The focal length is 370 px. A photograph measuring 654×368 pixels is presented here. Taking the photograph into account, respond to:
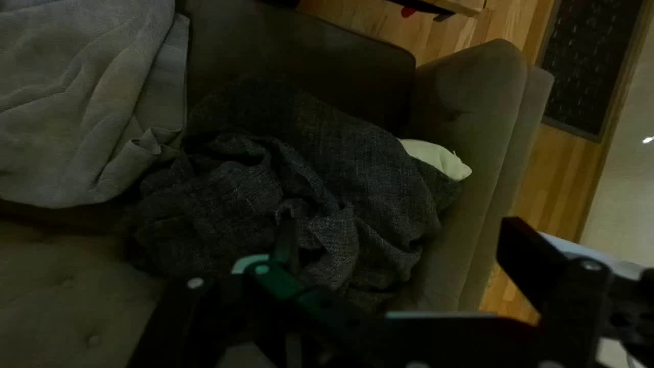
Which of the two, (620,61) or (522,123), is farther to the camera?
(620,61)

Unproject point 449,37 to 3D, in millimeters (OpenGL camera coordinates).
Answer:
(445, 550, -1385)

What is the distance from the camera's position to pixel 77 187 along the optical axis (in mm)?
652

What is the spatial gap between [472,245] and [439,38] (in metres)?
0.956

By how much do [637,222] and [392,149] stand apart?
1.463 metres

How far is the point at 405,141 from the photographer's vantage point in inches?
25.81

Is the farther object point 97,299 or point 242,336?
point 97,299

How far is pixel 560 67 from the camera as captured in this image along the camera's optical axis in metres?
1.559

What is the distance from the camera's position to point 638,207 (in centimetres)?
151.9

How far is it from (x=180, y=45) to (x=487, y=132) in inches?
23.41

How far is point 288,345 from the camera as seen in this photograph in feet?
0.325

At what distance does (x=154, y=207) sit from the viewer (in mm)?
627

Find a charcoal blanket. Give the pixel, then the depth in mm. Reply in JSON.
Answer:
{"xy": [327, 169], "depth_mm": 620}

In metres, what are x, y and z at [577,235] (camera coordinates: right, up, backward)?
(1.139, -0.227, -1.723)

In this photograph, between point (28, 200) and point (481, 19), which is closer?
point (28, 200)

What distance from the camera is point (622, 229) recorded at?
1.568 meters

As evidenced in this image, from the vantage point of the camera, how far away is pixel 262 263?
0.389 feet

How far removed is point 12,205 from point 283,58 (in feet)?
1.891
